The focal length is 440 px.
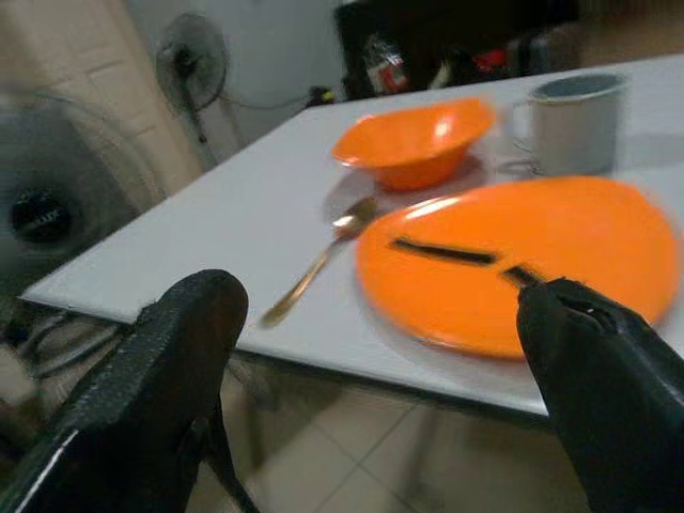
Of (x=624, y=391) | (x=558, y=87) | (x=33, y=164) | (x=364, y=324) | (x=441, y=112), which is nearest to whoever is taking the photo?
(x=624, y=391)

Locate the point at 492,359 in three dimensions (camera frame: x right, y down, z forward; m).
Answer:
(0.090, 0.062, 0.264)

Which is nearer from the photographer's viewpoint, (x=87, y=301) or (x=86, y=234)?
(x=87, y=301)

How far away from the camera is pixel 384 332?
1.013 feet

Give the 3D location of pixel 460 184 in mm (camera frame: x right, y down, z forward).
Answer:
(125, -79, 469)

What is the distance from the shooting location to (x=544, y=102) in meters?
0.389

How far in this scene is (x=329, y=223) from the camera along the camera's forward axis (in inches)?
18.41

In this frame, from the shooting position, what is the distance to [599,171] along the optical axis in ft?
1.354

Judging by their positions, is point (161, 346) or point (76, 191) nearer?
point (161, 346)

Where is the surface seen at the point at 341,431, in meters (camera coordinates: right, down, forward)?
(-0.006, 0.398, 0.996)

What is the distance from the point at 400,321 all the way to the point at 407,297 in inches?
1.11

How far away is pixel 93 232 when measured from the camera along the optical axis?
85.6cm

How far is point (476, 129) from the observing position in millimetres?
464

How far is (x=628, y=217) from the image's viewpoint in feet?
1.051

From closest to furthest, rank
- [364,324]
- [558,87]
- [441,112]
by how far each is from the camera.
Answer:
1. [364,324]
2. [558,87]
3. [441,112]

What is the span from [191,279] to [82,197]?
0.906 metres

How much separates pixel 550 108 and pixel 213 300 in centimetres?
39.8

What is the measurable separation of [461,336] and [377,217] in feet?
0.680

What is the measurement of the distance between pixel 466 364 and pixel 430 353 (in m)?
0.025

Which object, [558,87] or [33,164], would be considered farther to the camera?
[33,164]

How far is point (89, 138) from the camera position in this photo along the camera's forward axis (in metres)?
0.858

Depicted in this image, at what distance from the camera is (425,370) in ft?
0.890

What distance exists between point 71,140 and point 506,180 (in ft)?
2.679
